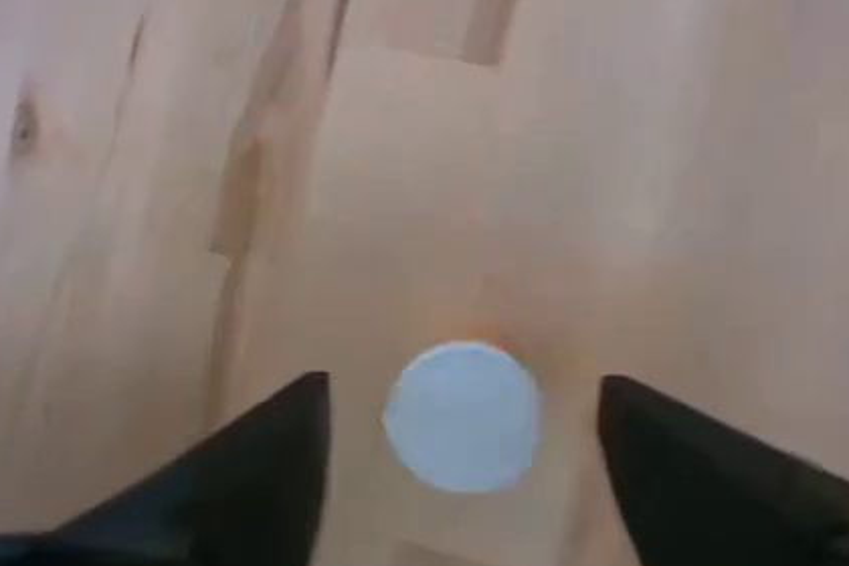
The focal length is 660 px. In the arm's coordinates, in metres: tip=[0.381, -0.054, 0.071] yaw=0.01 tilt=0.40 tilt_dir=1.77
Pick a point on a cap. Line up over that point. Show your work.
Cap: at (461, 415)
Going straight down, the gripper lands at: (468, 397)
Error right in the picture ≈ -0.001 m
Error up in the picture ≈ -0.003 m
Picture right, in the arm's axes = (cos(yaw), sin(yaw)) = (cos(0.01), sin(0.01)) = (1.000, 0.010)
Picture up, in the arm's axes = (-sin(yaw), cos(yaw)) = (-0.010, 1.000)
Move = error right × picture right + error up × picture up = -0.001 × (1.000, 0.010) + (-0.003) × (-0.010, 1.000) = (-0.001, -0.003) m
New position = tip + move = (0.381, -0.054) + (-0.001, -0.003) = (0.380, -0.057) m
Distance to move = √((-0.001)² + (-0.003)²) = 0.003 m
Lined up to begin with (within 0.02 m)? 0.003 < 0.02, so yes
